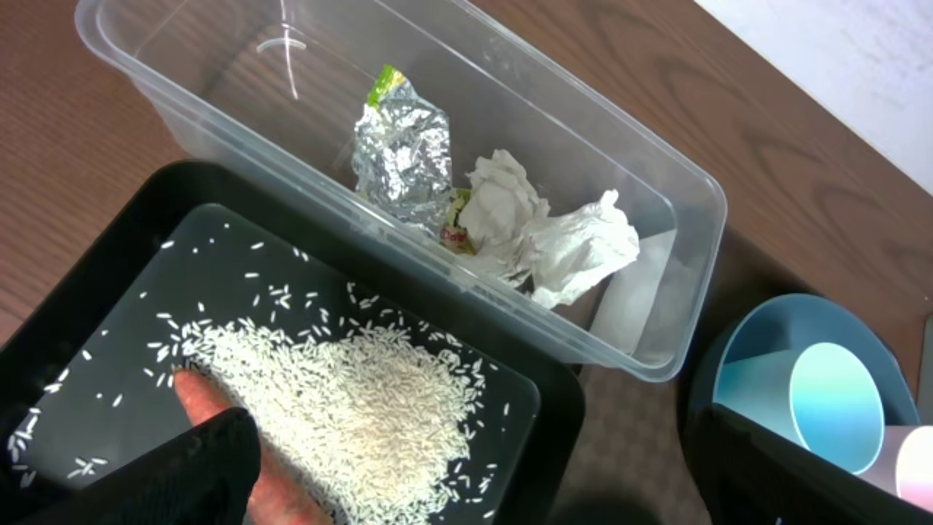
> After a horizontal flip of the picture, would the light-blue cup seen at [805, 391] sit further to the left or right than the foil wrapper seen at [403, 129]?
left
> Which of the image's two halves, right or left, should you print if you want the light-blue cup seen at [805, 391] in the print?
right
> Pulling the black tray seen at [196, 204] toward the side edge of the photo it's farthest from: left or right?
right
